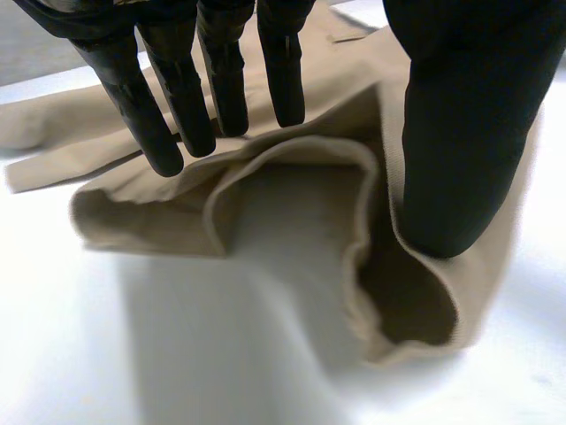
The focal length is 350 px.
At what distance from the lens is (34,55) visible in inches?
23.81

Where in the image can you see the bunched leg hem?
(213,196)
